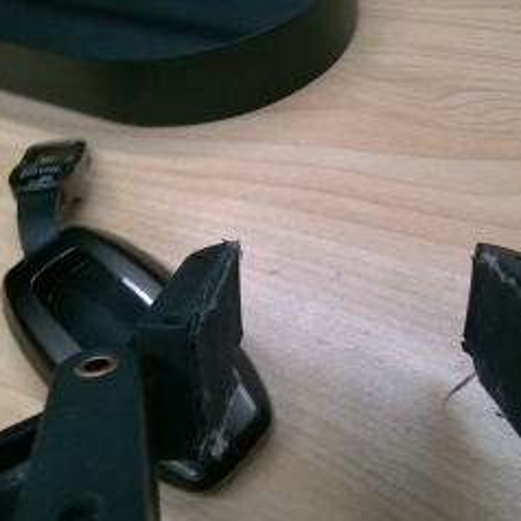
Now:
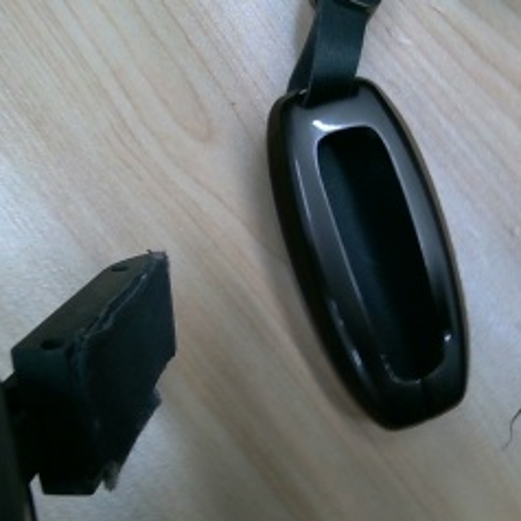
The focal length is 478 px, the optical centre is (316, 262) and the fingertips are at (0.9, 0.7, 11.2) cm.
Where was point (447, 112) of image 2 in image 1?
[178, 222]
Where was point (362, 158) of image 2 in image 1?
[94, 281]
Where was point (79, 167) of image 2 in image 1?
out of view
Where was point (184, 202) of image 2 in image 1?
out of view
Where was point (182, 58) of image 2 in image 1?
out of view
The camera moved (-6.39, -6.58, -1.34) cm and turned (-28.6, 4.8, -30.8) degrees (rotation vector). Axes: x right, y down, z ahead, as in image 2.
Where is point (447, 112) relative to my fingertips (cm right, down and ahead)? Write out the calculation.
In image 1: (178, 222)
Lens distortion: small
Without the rotation = (178, 222) rotated by (28.6, -4.8, 30.8) degrees = (222, -150)
Parallax in y = -150 − 112 = -262 px
Pixels from centre = -150 − 262 = -412 px
Depth = (focal length × move down − pixels from centre × move ahead) / parallax = (478 × (-6.58) − (-412) × (-1.34)) / (-262) = (-3145.24 − 552.08) / (-262) = -3697.32 / (-262) = 14.1 cm
Right of the camera = (x − centre x) × depth / focal length = (447 − 316) × 14.1 / 478 = 3.9 cm
Down from the camera = (y − centre y) × depth / focal length = (112 − 262) × 14.1 / 478 = -4.4 cm
Offset = (right, down, depth) − fingertips = (3.9, -4.4, 14.1) − (0.9, 0.7, 11.2) = (3.0, -5.1, 2.9) cm
Would closing now pinch that exact spot? no
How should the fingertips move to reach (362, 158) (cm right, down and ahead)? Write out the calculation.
In image 1: (94, 281)
Lens distortion: small
Without the rotation = (94, 281) rotated by (28.6, -4.8, 30.8) degrees = (97, -136)
Parallax in y = -136 − 158 = -294 px
Pixels from centre = -136 − 262 = -398 px
Depth = (focal length × move down − pixels from centre × move ahead) / parallax = (478 × (-6.58) − (-398) × (-1.34)) / (-294) = (-3145.24 − 533.32) / (-294) = -3678.56 / (-294) = 12.5 cm
Right of the camera = (x − centre x) × depth / focal length = (362 − 316) × 12.5 / 478 = 1.2 cm
Down from the camera = (y − centre y) × depth / focal length = (158 − 262) × 12.5 / 478 = -2.7 cm
Offset = (right, down, depth) − fingertips = (1.2, -2.7, 12.5) − (0.9, 0.7, 11.2) = (0.3, -3.4, 1.3) cm
Would closing now pinch that exact spot? no
